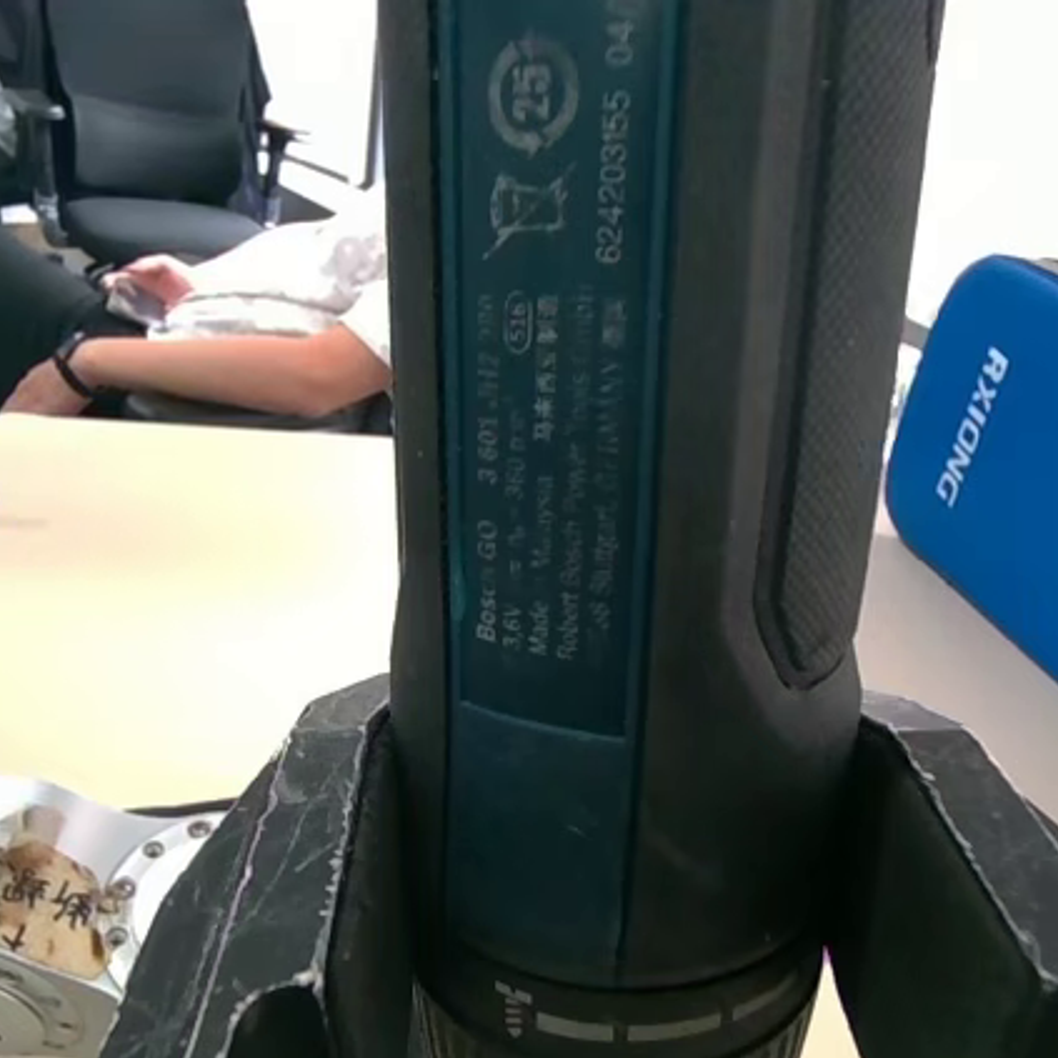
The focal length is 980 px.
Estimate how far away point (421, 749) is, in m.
0.072
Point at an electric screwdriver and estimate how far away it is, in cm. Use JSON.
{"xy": [651, 198], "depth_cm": 5.6}
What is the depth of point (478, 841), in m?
0.071
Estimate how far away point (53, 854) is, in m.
0.211
